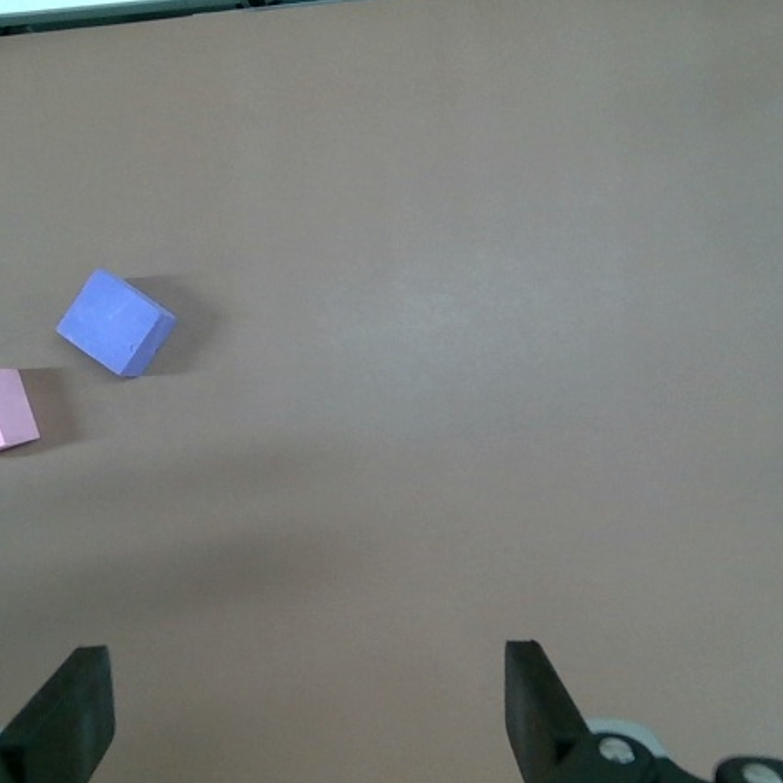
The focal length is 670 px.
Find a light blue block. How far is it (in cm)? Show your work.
Location: (119, 326)
Edge pixels: (76, 297), (156, 351)
Apparent span = sqrt((156 - 76)**2 + (351 - 297)**2) = 97 px
True span ~ 7.2 cm
Distance = focal length * true span / apparent span = 670 * 7.2 / 97 = 49.7 cm
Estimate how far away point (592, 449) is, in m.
0.57
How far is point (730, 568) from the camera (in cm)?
58.2
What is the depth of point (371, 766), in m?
0.59
